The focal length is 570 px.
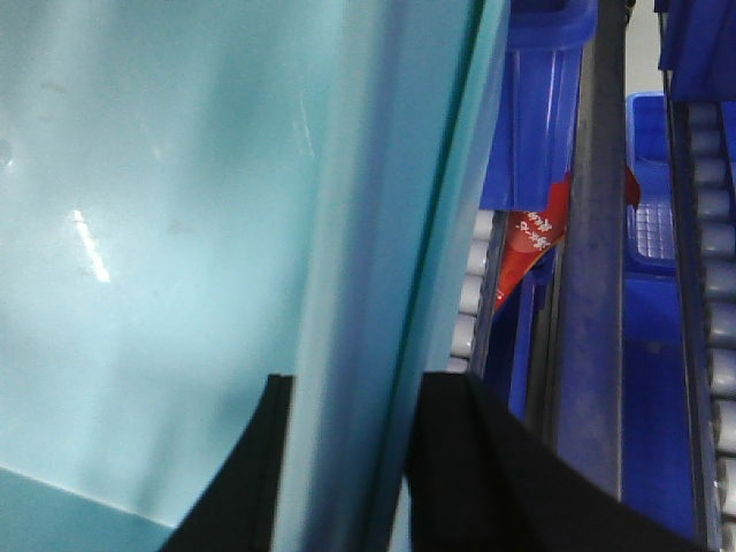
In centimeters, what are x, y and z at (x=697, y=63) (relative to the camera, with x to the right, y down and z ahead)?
(26.1, -15.5, 45.7)

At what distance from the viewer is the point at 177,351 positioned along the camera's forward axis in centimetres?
21.0

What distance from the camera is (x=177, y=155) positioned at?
21.5 cm

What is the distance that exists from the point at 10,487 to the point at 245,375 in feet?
0.335

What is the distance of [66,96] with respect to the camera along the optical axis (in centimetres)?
22.1

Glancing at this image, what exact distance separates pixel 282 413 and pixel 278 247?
11.8 cm

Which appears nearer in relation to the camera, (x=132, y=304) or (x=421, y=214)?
(x=421, y=214)

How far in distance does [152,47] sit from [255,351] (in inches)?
4.81

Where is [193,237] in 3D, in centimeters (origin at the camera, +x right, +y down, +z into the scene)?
(-6.5, -0.8, 21.2)

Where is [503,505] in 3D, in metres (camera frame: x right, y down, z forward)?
(0.018, 0.032, 0.075)

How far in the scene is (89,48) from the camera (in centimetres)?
22.0

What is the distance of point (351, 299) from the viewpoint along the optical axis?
3.10 inches

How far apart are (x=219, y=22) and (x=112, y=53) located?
4.3cm

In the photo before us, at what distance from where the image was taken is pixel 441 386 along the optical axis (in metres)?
0.103

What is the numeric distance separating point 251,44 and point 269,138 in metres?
0.036

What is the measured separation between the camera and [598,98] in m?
0.459

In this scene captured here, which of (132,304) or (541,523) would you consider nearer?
(541,523)

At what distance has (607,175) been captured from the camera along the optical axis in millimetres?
420

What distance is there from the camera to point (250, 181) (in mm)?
212

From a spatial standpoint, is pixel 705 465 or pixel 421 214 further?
pixel 705 465

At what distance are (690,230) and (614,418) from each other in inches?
7.58

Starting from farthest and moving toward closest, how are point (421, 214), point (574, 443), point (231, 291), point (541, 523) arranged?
point (574, 443) > point (231, 291) > point (421, 214) > point (541, 523)

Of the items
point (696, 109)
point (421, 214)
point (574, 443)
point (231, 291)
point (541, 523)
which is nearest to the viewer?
point (541, 523)
